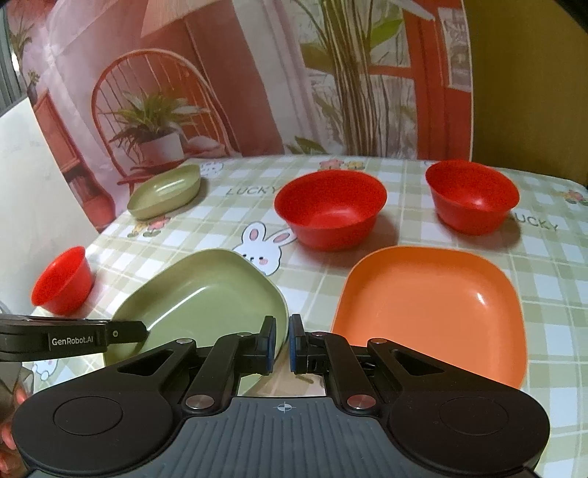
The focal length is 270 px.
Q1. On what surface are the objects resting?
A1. A table with a checked, rabbit-patterned covering.

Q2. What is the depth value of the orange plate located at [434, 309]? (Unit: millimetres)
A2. Close to 207 millimetres.

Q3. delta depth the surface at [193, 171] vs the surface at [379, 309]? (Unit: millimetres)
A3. The gap is 285 millimetres.

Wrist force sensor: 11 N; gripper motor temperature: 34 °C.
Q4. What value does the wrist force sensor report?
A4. The wrist force sensor reports 11 N.

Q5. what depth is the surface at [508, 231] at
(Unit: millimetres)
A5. It's roughly 248 millimetres from the lens.

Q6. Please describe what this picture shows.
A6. The picture shows a black robotic gripper above a table set with red bowls, green dishes and an orange plate, with a mural of plants and a chair in the background.

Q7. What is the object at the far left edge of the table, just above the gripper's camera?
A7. It is a red bowl.

